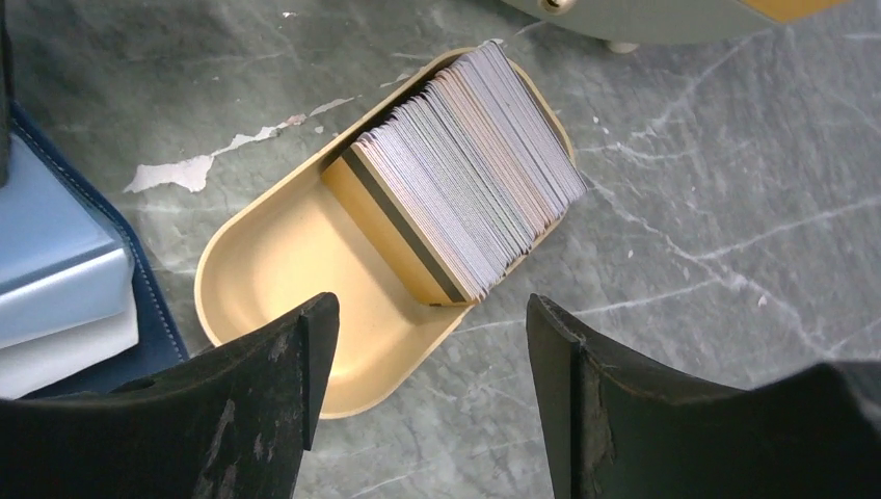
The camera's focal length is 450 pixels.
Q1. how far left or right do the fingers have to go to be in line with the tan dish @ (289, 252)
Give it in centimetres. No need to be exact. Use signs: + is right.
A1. -8

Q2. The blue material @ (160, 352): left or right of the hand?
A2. left

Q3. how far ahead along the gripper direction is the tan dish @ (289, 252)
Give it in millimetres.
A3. 63

